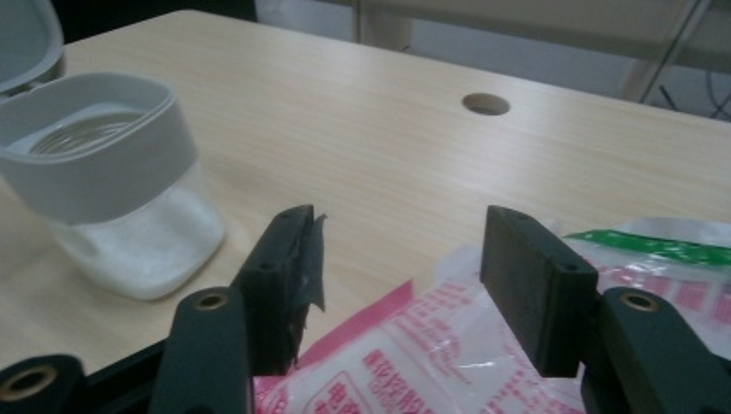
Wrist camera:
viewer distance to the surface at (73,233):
179 mm
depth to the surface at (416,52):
2193 mm
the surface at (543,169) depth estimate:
314 mm
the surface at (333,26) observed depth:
2206 mm
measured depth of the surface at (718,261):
149 mm
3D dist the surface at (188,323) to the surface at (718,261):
191 mm
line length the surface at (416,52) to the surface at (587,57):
996 mm
